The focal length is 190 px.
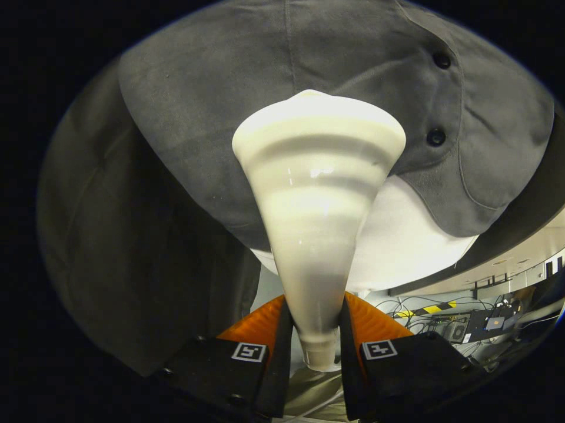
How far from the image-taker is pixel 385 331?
7.1 centimetres

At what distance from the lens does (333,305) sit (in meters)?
0.103

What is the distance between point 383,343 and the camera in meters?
0.055

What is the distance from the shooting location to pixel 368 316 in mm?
91

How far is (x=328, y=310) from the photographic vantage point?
0.333 ft

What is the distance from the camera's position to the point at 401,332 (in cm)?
6.6

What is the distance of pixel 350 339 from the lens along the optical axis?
2.76 inches

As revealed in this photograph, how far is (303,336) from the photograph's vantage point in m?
0.104

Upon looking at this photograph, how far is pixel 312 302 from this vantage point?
0.335 ft
